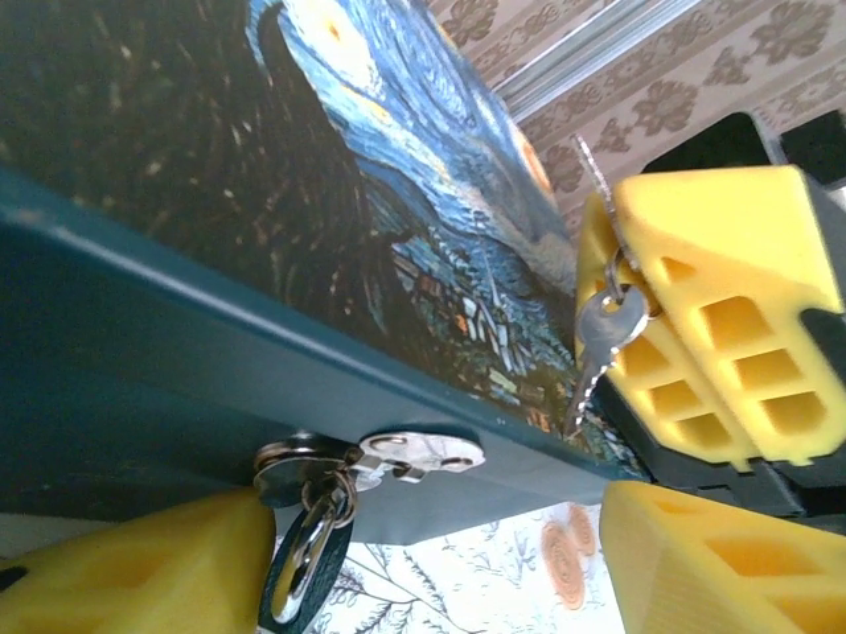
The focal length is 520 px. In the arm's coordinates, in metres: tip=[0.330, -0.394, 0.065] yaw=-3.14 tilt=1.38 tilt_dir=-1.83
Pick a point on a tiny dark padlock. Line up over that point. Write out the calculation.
Tiny dark padlock: at (302, 562)
Where the gripper would land: (437, 506)
Gap right in the image ≈ -0.017 m
Gap up in the image ≈ -0.011 m
Image right, in the arm's axes = (cos(yaw), sin(yaw)) = (cos(-3.14), sin(-3.14)) = (-1.000, -0.002)
Image up, in the arm's axes = (-sin(yaw), cos(yaw)) = (0.002, -1.000)
Move = gap right × image right + gap up × image up = -0.017 × (-1.000, -0.002) + (-0.011) × (0.002, -1.000) = (0.017, 0.011) m
Goal = tip + move = (0.330, -0.394) + (0.017, 0.011) = (0.347, -0.383) m
Distance to move = √(0.017² + 0.011²) = 0.02025 m
Already lined up (within 0.02 m)? 0.02025 ≥ 0.02, so no
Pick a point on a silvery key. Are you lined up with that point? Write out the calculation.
Silvery key: at (602, 337)
Where the gripper would land: (437, 506)
Gap right in the image ≈ 0.005 m
Gap up in the image ≈ 0.026 m
Image right, in the arm's axes = (cos(yaw), sin(yaw)) = (cos(-3.14), sin(-3.14)) = (-1.000, -0.002)
Image up, in the arm's axes = (-sin(yaw), cos(yaw)) = (0.002, -1.000)
Move = gap right × image right + gap up × image up = 0.005 × (-1.000, -0.002) + 0.026 × (0.002, -1.000) = (-0.005, -0.026) m
Goal = tip + move = (0.330, -0.394) + (-0.005, -0.026) = (0.325, -0.420) m
Distance to move = √((-0.005)² + (-0.026)²) = 0.026 m
Lined up (within 0.02 m)? 0.026 ≥ 0.02, so no
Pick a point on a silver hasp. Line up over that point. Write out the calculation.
Silver hasp: at (418, 453)
Where the gripper would land: (437, 506)
Gap right in the image ≈ -0.022 m
Gap up in the image ≈ -0.004 m
Image right, in the arm's axes = (cos(yaw), sin(yaw)) = (cos(-3.14), sin(-3.14)) = (-1.000, -0.002)
Image up, in the arm's axes = (-sin(yaw), cos(yaw)) = (0.002, -1.000)
Move = gap right × image right + gap up × image up = -0.022 × (-1.000, -0.002) + (-0.004) × (0.002, -1.000) = (0.022, 0.004) m
Goal = tip + move = (0.330, -0.394) + (0.022, 0.004) = (0.352, -0.390) m
Distance to move = √(0.022² + 0.004²) = 0.022 m
Already lined up (within 0.02 m)? 0.022 ≥ 0.02, so no
